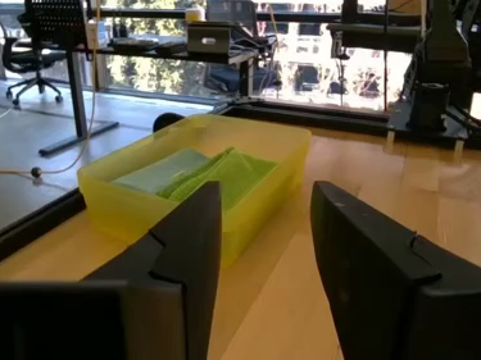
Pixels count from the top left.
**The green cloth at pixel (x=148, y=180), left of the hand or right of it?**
left

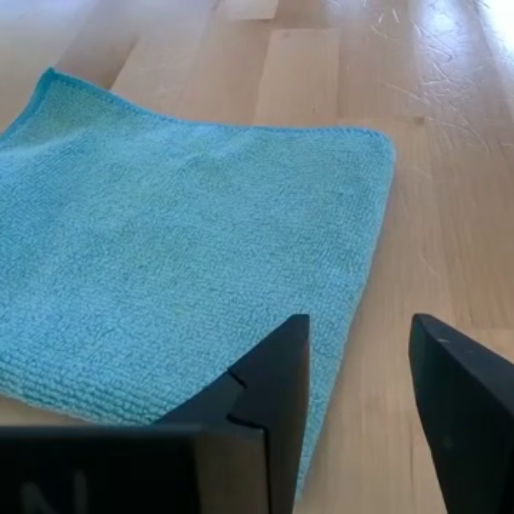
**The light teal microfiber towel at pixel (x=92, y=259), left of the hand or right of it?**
left

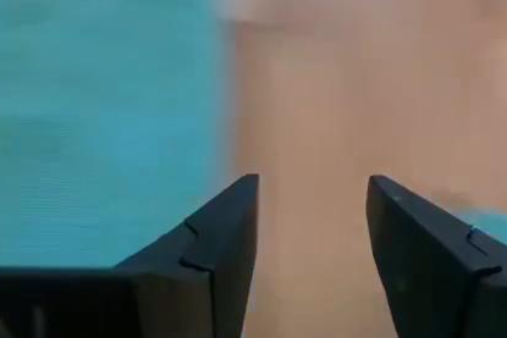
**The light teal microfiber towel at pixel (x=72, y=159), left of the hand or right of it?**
left

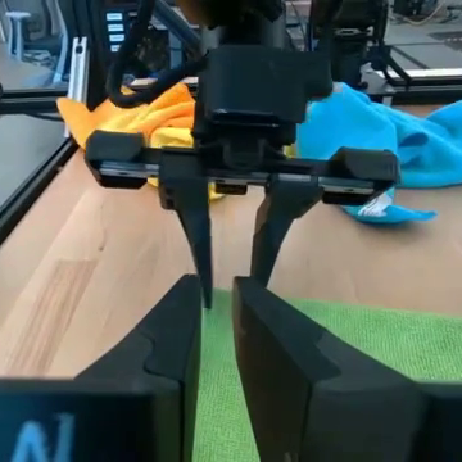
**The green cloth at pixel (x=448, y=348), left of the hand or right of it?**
right

